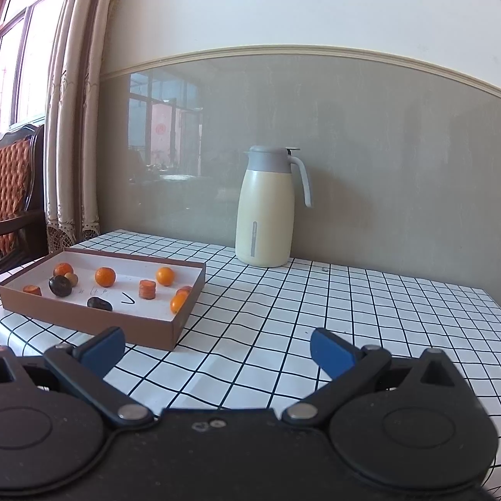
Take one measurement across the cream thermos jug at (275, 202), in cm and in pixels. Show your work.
Actual size ≈ 27.0 cm
Edge pixels: (267, 267), (282, 147)
Size in the image = sqrt((282 - 267)^2 + (267 - 147)^2) = 121 px
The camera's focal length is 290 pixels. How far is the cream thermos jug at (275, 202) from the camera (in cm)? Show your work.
Distance from the camera = focal length * actual size / size in the image = 290 * 27.0 / 121 = 64.7 cm
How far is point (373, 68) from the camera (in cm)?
51.7
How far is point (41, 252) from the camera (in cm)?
92.4
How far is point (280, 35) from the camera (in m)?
0.583
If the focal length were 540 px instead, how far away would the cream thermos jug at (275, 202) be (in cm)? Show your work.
Distance from the camera = focal length * actual size / size in the image = 540 * 27.0 / 121 = 120.5 cm
